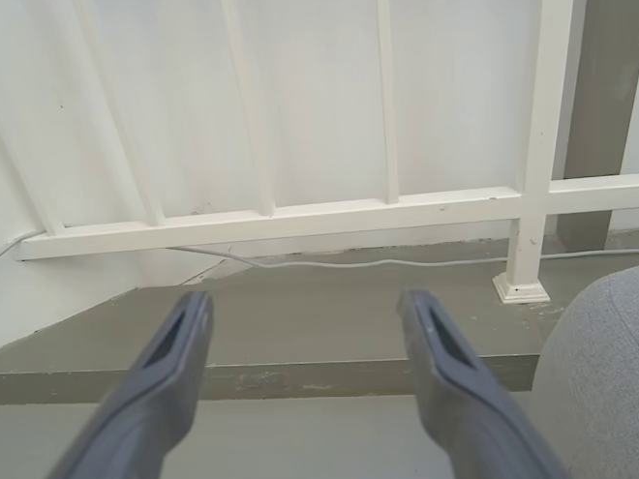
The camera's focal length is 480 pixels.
What's the as-the-crow-flies distance from the surface at (180, 254) to the surface at (202, 164), in cm? Number only. 19.4
How do the surface at (258, 68) and the surface at (529, 380) compare, which is closer to the camera? surface at (529, 380)
From the camera, how far is the surface at (267, 340), in cm? Number only. 75.5
